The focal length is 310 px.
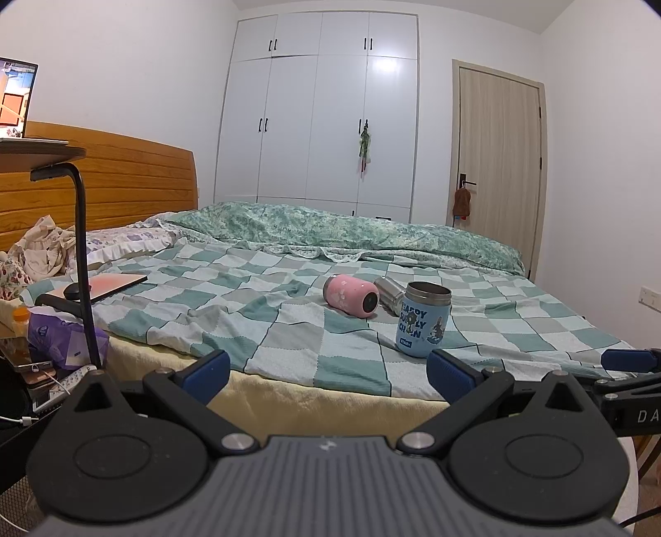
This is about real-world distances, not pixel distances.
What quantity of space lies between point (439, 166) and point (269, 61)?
178.6 cm

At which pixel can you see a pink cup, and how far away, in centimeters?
(351, 295), 64.8 centimeters

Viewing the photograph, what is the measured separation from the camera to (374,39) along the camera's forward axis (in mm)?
2096

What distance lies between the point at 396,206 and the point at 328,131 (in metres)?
0.838

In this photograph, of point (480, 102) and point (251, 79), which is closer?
point (480, 102)

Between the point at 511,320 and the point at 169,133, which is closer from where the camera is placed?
the point at 511,320

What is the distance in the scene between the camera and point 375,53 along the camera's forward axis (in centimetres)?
212.6

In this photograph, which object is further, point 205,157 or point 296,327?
point 205,157

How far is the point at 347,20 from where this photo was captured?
2.077 m

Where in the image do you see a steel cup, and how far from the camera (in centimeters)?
(391, 292), 73.6 centimeters

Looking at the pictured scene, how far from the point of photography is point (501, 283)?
101.4cm

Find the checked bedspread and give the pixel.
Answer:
(289,331)

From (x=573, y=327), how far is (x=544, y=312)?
0.399ft

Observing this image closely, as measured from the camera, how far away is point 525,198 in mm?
2198

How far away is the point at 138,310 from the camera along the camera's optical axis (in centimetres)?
52.6

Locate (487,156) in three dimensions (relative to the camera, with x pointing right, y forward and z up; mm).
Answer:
(1302, 2186, 1003)

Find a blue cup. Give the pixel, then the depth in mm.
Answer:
(422, 319), 469 mm

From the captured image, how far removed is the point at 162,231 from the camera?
123.2 cm

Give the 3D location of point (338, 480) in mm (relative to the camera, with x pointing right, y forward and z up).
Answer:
(2, 49, -38)

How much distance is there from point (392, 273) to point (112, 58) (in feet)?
6.255

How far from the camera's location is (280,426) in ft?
1.208
